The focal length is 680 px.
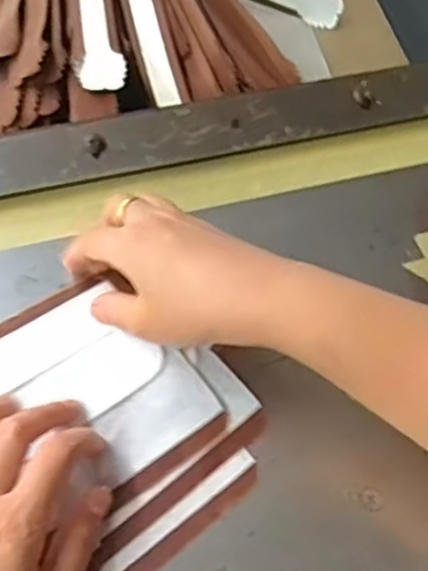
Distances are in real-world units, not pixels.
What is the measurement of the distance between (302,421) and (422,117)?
0.789 feet

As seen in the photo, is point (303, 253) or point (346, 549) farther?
point (303, 253)

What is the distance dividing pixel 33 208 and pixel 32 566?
0.753 feet

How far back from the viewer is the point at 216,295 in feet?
1.018

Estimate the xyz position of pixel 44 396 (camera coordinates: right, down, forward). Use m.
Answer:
(-0.087, 0.057, 0.350)

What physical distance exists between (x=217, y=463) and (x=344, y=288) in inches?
4.46

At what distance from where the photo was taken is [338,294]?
29.0 cm

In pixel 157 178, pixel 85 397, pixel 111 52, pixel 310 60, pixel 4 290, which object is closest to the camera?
pixel 85 397

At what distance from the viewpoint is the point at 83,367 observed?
1.175ft

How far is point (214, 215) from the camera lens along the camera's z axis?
0.441 metres

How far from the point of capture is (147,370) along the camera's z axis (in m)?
0.357

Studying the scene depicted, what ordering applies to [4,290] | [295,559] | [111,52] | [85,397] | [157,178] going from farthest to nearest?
[111,52] → [157,178] → [4,290] → [85,397] → [295,559]

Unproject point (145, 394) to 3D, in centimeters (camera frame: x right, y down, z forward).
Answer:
(-3.6, 5.7, 35.4)

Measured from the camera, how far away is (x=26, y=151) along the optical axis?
42.7 centimetres

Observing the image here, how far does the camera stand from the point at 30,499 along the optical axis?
285 mm

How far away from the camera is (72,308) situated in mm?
386

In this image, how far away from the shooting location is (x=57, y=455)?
29.8 centimetres

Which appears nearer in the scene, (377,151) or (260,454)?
(260,454)

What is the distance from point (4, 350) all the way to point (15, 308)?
0.031 metres

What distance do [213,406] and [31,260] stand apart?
14.7 centimetres

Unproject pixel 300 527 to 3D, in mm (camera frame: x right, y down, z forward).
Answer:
(42, 116, 322)

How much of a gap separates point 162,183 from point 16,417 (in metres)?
0.190

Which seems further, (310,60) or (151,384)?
(310,60)
